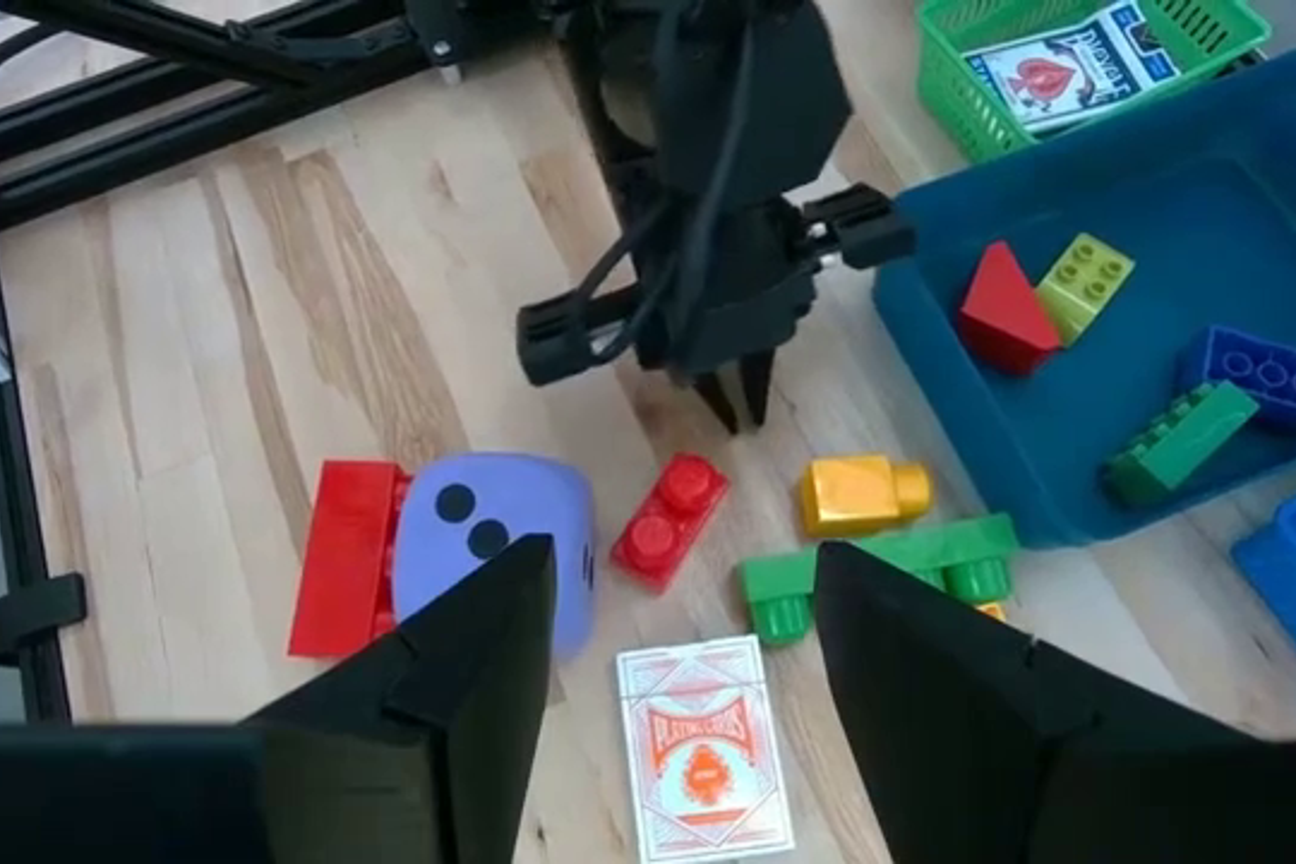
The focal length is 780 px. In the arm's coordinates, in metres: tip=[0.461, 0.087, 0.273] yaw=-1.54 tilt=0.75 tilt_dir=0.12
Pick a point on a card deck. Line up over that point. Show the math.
Card deck: at (699, 745)
Where the gripper would land: (682, 695)
Error right in the picture ≈ 0.007 m
Error up in the picture ≈ -0.021 m
Picture right, in the arm's axes = (cos(yaw), sin(yaw)) = (cos(-1.54), sin(-1.54)) = (0.031, -1.000)
Picture up, in the arm's axes = (-sin(yaw), cos(yaw)) = (1.000, 0.031)
Move = error right * picture right + error up * picture up = 0.007 * (0.031, -1.000) + (-0.021) * (1.000, 0.031) = (-0.021, -0.008) m
Goal = tip + move = (0.461, 0.087) + (-0.021, -0.008) = (0.440, 0.079) m
Length of the move = sqrt((-0.021)^2 + (-0.008)^2) = 0.022 m
Lined up before moving (within 0.02 m)? 0.022 >= 0.02, so no
